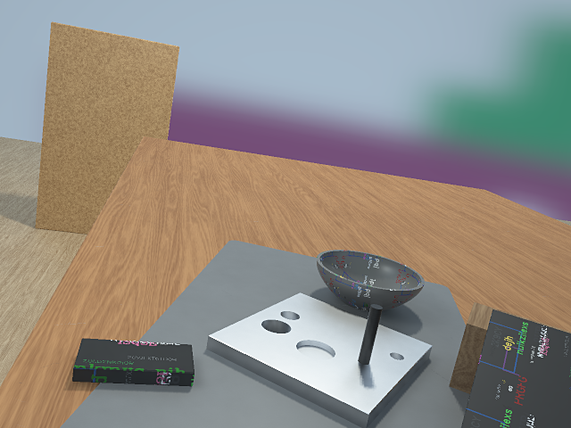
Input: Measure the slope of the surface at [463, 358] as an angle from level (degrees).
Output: around 90 deg
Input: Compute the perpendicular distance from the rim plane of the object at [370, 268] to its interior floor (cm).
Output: around 3.5 centimetres
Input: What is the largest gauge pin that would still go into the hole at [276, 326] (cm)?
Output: around 2.8 centimetres
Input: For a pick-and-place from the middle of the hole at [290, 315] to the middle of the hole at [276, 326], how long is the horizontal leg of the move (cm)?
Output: around 3.3 centimetres
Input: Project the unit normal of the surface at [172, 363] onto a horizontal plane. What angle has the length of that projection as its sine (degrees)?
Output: around 0 deg
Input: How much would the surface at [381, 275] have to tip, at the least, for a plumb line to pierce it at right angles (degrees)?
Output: around 50 deg
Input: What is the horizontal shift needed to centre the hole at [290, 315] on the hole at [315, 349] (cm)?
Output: around 6.7 centimetres
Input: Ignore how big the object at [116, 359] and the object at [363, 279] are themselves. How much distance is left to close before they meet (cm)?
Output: around 19.9 centimetres
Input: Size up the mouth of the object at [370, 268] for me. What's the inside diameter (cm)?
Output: around 12.0 centimetres
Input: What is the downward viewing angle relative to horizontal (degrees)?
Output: around 13 deg
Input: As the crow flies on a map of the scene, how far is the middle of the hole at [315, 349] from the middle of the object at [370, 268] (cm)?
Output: around 18.2 centimetres
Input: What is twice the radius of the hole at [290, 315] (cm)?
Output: around 2.0 centimetres
